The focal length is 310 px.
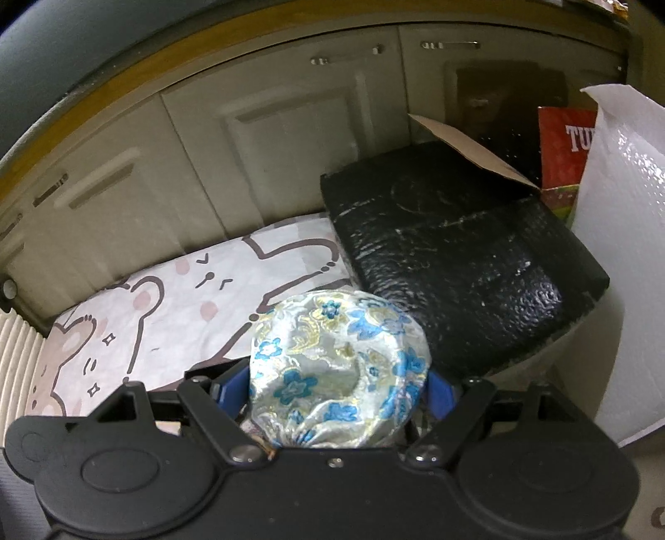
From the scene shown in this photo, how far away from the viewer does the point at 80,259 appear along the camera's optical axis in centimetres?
46.3

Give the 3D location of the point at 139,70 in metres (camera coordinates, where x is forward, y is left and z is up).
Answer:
(0.260, 0.255, 0.279)

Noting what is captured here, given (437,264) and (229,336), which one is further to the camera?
(229,336)

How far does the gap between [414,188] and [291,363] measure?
320 millimetres

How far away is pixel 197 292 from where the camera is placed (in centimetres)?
45.6

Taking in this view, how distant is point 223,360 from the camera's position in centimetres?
35.8

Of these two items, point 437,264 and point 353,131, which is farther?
point 353,131

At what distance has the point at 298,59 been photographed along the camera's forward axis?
0.33 metres

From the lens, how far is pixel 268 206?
50.3 centimetres

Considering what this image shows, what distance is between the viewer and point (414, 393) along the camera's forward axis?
10.7cm

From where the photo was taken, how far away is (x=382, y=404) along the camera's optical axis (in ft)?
0.34

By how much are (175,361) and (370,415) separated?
35.8 cm

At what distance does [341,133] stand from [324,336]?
40.3cm

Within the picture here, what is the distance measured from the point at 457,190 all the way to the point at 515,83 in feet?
0.96

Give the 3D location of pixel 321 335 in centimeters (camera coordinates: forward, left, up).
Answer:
(12.5, 0.7, -1.9)

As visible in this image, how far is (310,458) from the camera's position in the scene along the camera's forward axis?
5.5 cm

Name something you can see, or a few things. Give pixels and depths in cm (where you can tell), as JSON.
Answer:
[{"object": "black wrapped slab", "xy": [457, 258], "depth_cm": 28.7}, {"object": "red carton", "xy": [561, 146], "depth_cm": 28.6}, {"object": "white bubble-wrap sheet", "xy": [615, 249]}, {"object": "bear-print mat", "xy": [166, 316], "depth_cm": 43.3}]

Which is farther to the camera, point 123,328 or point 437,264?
point 123,328
